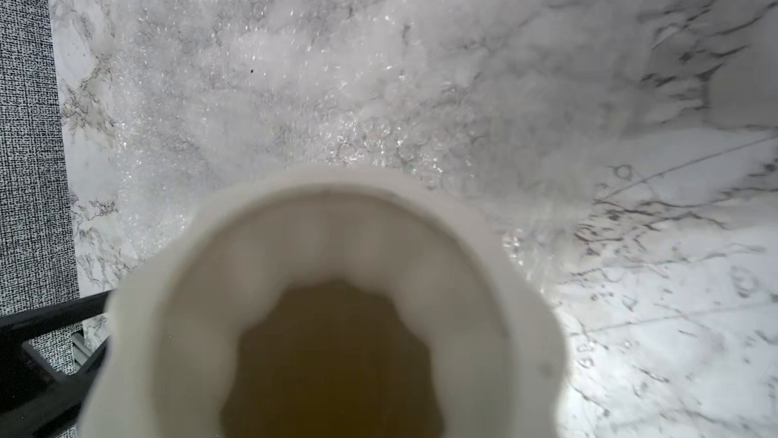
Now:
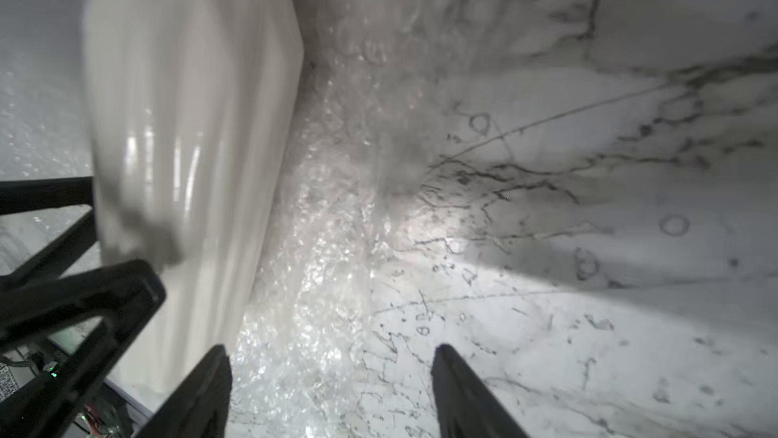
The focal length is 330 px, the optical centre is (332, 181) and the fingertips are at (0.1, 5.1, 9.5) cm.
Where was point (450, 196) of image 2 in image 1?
[602, 231]
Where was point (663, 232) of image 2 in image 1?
out of view
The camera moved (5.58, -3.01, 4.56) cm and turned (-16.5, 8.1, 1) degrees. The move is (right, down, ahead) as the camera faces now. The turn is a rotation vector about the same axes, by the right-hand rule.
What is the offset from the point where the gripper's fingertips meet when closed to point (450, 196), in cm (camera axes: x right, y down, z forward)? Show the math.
Match in image 1: (602, 231)
Lens distortion: small
With the camera's turn undone = (602, 231) rotated by (16.5, -8.1, -1) degrees = (532, 131)
Disparity in x = 532 - 450 = 82 px
Pixels from centre = 532 - 332 = 200 px
Depth = (focal length · move right - pixels from centre · move ahead) / disparity = (330 · 5.58 - 200 · 4.56) / 82 = (1841.4 - 912) / 82 = 929.4 / 82 = 11.3 cm
Right of the camera = (x - centre x) · depth / focal length = (450 - 332) · 11.3 / 330 = 4.0 cm
Down from the camera = (y - centre y) · depth / focal length = (196 - 181) · 11.3 / 330 = 0.5 cm
Offset = (right, down, depth) - fingertips = (4.0, 0.5, 11.3) - (0.1, 5.1, 9.5) = (3.9, -4.6, 1.8) cm
Is that point where the fingertips would close? no
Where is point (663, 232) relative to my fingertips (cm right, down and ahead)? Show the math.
Match in image 1: out of view, so can't triangulate
Depth by eye ≈ 8.8 cm
Right of the camera = (x - centre x) · depth / focal length = (663 - 332) · 8.8 / 330 = 8.8 cm
Down from the camera = (y - centre y) · depth / focal length = (232 - 181) · 8.8 / 330 = 1.4 cm
Offset = (right, down, depth) - fingertips = (8.8, 1.4, 8.8) - (0.1, 5.1, 9.5) = (8.7, -3.7, -0.7) cm
Is that point where the fingertips would close? no
